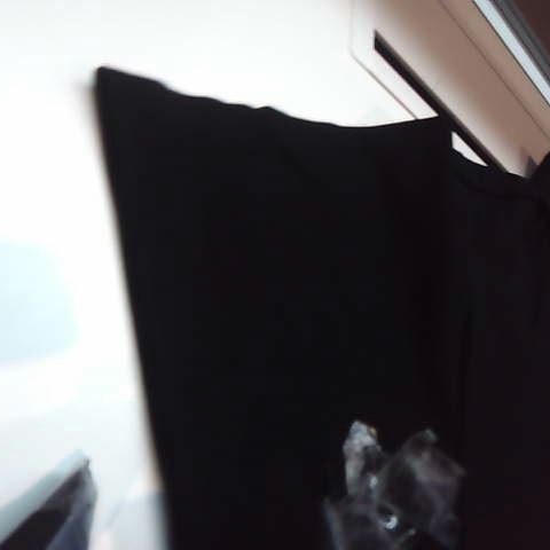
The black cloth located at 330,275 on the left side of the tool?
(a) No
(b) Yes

(a) No

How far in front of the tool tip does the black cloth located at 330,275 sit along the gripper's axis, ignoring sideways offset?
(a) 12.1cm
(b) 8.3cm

(b) 8.3cm

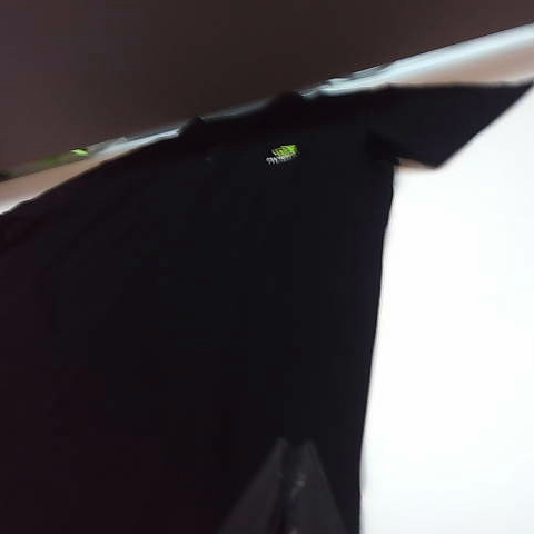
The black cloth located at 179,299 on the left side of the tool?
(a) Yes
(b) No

(a) Yes

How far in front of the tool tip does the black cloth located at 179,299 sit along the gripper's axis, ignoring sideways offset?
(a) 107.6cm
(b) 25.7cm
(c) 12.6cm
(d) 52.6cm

(b) 25.7cm

